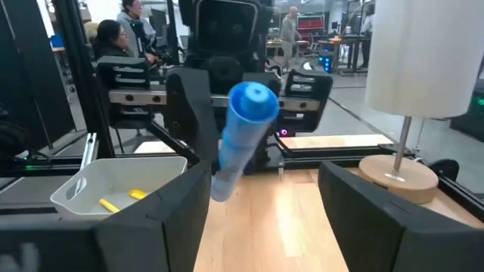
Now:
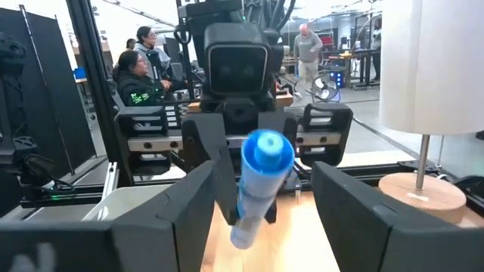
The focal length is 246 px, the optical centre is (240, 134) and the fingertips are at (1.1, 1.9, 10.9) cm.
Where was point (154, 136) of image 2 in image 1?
[136, 89]
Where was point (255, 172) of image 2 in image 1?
[241, 118]
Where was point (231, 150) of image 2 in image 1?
[215, 109]
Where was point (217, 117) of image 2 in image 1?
[202, 73]
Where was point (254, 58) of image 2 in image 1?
[243, 15]
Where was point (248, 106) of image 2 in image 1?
[234, 65]
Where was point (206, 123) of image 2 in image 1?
[191, 78]
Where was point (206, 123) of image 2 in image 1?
[192, 78]
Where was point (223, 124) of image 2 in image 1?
[208, 81]
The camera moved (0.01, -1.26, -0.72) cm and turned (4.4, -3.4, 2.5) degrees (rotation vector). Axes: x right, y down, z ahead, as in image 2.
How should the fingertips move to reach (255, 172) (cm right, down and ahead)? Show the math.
In image 1: (241, 118)
Lens distortion: small
Corrected for the turn = (241, 118) rotated by (-4.4, 3.4, -2.5) degrees = (255, 137)
Parallax in y = 137 - 172 = -35 px
Pixels from centre = 137 - 134 = 3 px
Depth = (focal length · move down - pixels from centre · move ahead) / parallax = (246 · (-1.26) - 3 · (-0.72)) / (-35) = (-309.96 - (-2.16)) / (-35) = -307.8 / (-35) = 8.8 cm
Right of the camera = (x - centre x) · depth / focal length = (255 - 240) · 8.8 / 246 = 0.5 cm
Down from the camera = (y - centre y) · depth / focal length = (172 - 134) · 8.8 / 246 = 1.4 cm
Offset = (right, down, depth) - fingertips = (0.5, 1.4, 8.8) - (1.1, 1.9, 10.9) = (-0.6, -0.5, -2.1) cm
Is that point where the fingertips would close? maybe
